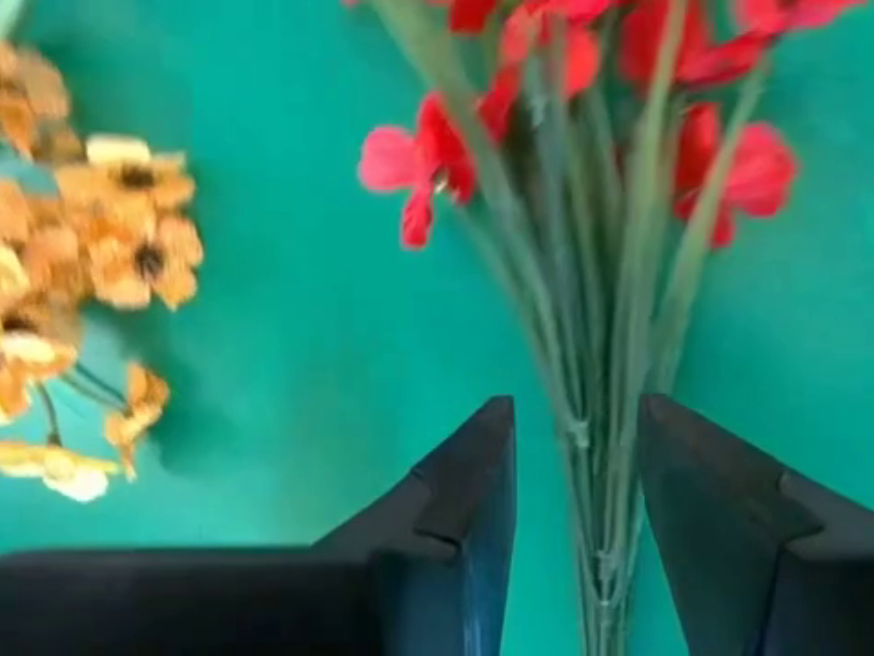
**How far ahead, along the approach direction, is the stems located at (614, 458) from the gripper fingers (mm)?**
~32 millimetres.

**Looking through the gripper camera, what's the vertical distance between the gripper's aim line and the stems located at (614, 458) (mm)?**
28 millimetres down.

**Which way must you shift to be aligned with the stems located at (614, 458): left or right?**
Right.

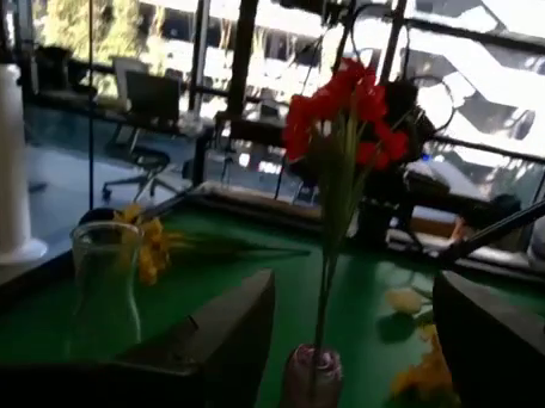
**How far ahead, along the approach direction, is the pink vase from the gripper fingers (mm)?**
~113 millimetres.

**Looking through the gripper camera, what's the vertical distance between the gripper's aim line and the pink vase (mm)?**
139 millimetres down.

**Which way must you shift to be aligned with the pink vase: left or right?**
Left.

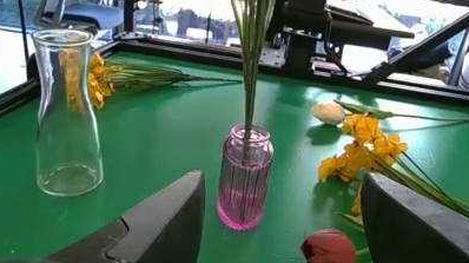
**How far ahead, along the approach direction, is the ribbed pink vase located at (244, 179) from the gripper fingers (mm)?**
~173 millimetres.

**Which way must you shift to be aligned with the ribbed pink vase located at (244, 179): left or right?**
Left.

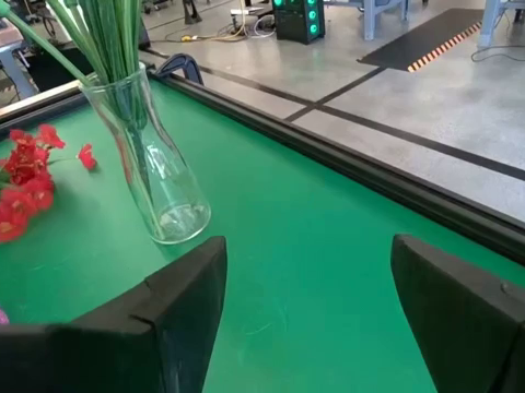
**How far ahead, along the approach direction, is the red blossoms located at (21, 188) from the gripper fingers (mm)?**
~249 millimetres.

**Which way must you shift to be aligned with the red blossoms located at (21, 188): left or right?**
Left.

